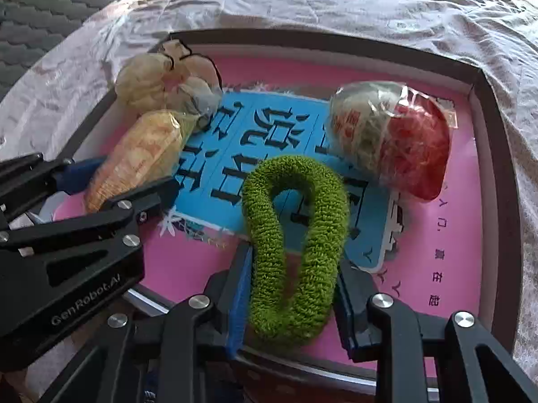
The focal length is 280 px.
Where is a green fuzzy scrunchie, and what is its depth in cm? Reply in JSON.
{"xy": [297, 319], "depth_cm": 8.6}
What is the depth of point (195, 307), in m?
0.073
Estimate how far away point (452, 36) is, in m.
0.238
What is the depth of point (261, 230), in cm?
11.2
